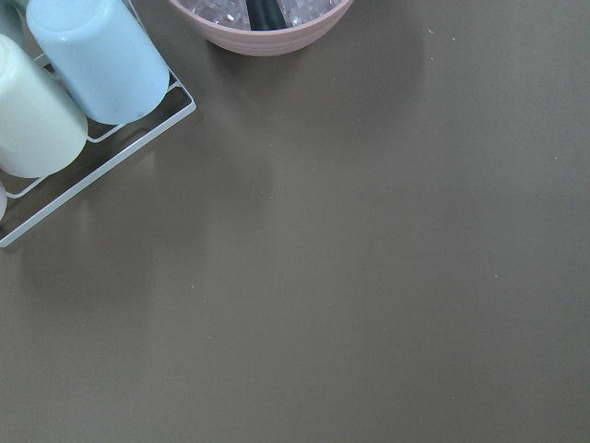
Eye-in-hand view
I need to know which is nearer the camera, the spot at x=197, y=289 or the spot at x=131, y=23. The spot at x=131, y=23 is in front.
which is nearer, the pink bowl at x=263, y=43 or the spot at x=355, y=54 Pretty sure it's the pink bowl at x=263, y=43.
I need to know which of the spot at x=106, y=59 and the spot at x=219, y=265 is farther from the camera. I'd go with the spot at x=219, y=265.
The spot at x=63, y=222 nearer to the lens than the spot at x=60, y=159? (yes/no) no
